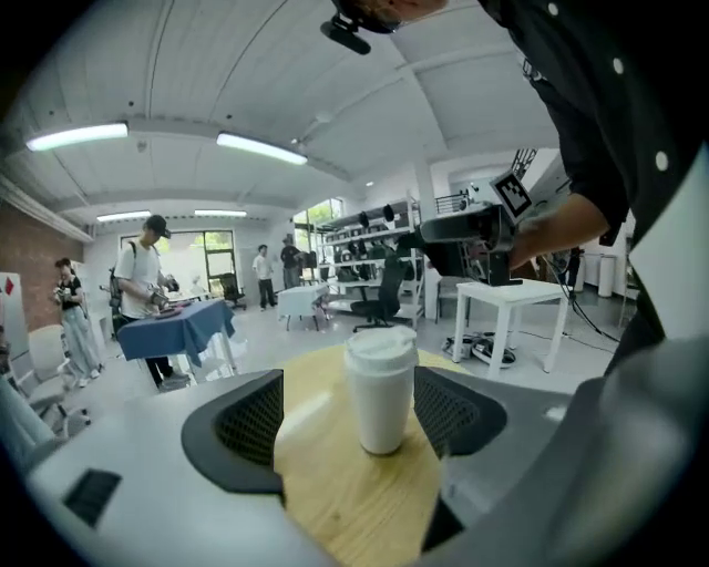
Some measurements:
further back: the spot at (388, 156) or the bottle at (379, 389): the spot at (388, 156)
measured depth of the spot at (370, 166): 3.01 metres
the spot at (219, 162) depth estimate: 2.08 metres
